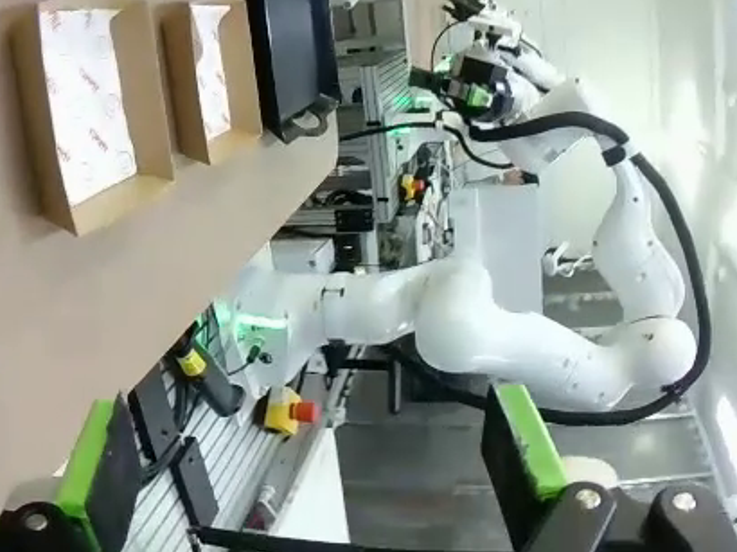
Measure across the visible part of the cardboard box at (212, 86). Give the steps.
Real span ~ 14.9 cm
Opposite edges: (201, 1), (222, 160)
Apparent span = sqrt((222 - 201)**2 + (160 - 1)**2) = 160 px
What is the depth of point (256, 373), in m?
1.004
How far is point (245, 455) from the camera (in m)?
1.017
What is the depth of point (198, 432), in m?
0.862
